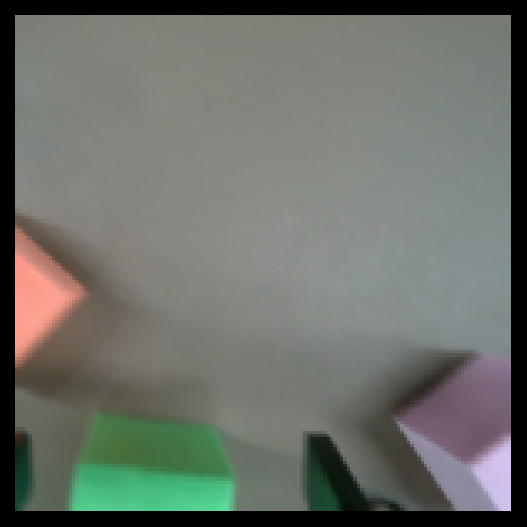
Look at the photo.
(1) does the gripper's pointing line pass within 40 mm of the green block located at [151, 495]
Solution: yes
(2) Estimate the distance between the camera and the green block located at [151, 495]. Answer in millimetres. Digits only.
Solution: 171
